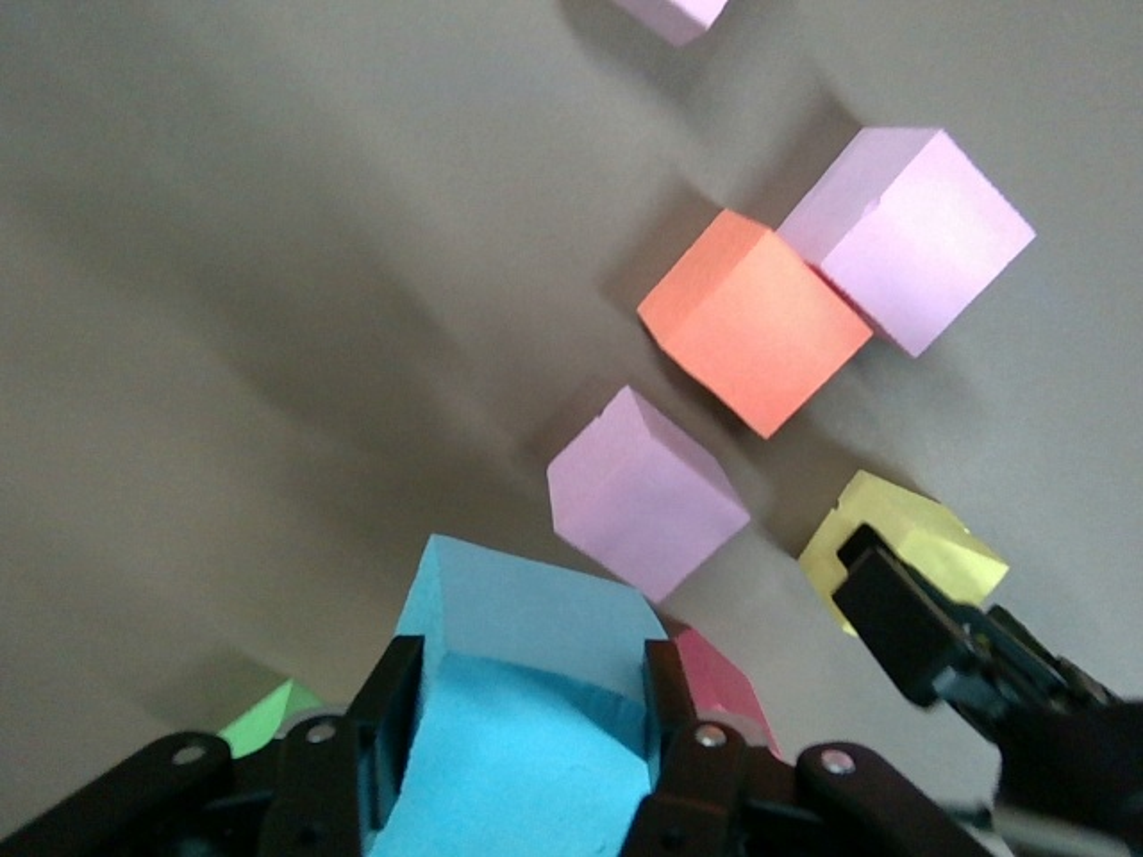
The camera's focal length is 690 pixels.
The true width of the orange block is 3.2 in.
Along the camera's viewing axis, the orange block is 10.4 in out.
